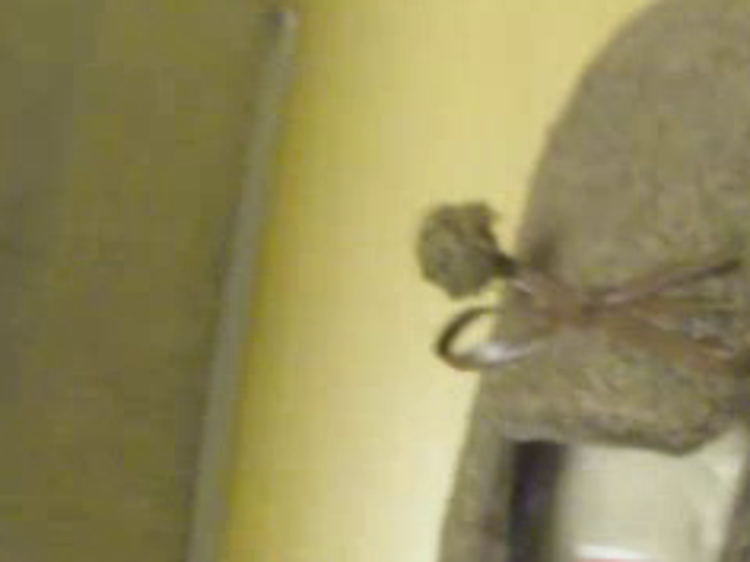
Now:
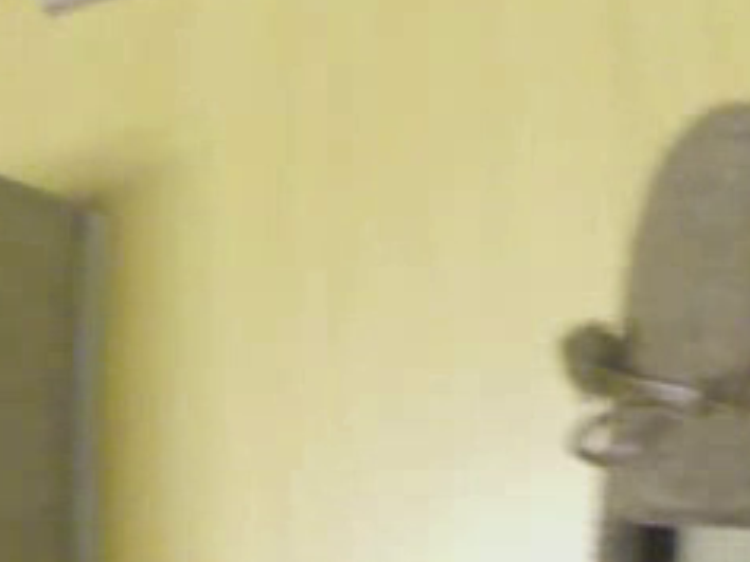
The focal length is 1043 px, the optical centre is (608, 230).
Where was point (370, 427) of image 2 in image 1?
hidden
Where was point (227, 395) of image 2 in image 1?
hidden
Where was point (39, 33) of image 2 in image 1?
out of view
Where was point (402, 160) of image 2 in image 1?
out of view
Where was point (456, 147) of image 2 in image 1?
out of view
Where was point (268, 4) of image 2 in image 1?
out of view
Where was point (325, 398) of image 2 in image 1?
hidden
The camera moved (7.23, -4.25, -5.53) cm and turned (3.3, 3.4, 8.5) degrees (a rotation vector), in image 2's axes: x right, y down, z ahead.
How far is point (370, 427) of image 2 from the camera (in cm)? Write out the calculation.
Same point in image 1: hidden, so can't triangulate
Depth: about 35.0 cm
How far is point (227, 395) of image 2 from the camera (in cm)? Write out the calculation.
Same point in image 1: hidden, so can't triangulate
Depth: about 37.4 cm
